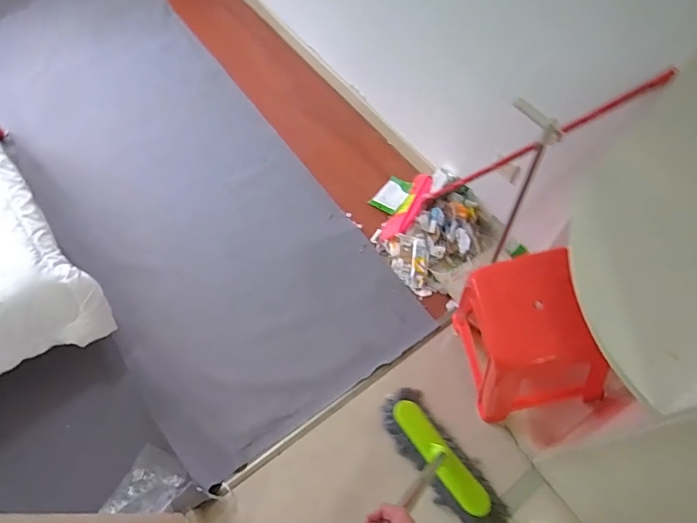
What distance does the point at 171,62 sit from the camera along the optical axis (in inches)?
83.77

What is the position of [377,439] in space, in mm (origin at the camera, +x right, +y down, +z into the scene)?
(86, 531, 1371)

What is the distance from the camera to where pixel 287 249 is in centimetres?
173.6

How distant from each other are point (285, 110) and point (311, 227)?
0.70 metres

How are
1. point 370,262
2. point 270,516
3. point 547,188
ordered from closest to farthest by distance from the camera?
1. point 270,516
2. point 547,188
3. point 370,262

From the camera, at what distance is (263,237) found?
1785mm

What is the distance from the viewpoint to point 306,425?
1437 mm

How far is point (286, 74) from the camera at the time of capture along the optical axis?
2.21 meters

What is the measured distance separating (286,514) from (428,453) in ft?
1.43

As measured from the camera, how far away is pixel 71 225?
1818 mm

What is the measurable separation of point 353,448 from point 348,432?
0.166ft

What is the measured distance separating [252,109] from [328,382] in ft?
4.07

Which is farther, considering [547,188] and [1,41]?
[1,41]

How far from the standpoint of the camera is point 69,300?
1.34 metres

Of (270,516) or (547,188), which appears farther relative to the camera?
(547,188)

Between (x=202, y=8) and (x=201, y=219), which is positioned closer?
(x=201, y=219)

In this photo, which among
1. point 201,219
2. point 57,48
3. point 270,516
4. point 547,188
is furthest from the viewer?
point 57,48

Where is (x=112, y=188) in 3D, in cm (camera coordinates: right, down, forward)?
(-97.9, -30.2, 190.5)

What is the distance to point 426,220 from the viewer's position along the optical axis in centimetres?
166.5

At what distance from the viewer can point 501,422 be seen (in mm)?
1452

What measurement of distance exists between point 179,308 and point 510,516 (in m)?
1.27

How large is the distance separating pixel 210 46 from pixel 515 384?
2027 mm

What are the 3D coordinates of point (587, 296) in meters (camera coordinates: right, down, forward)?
(0.501, 0.073, 0.961)
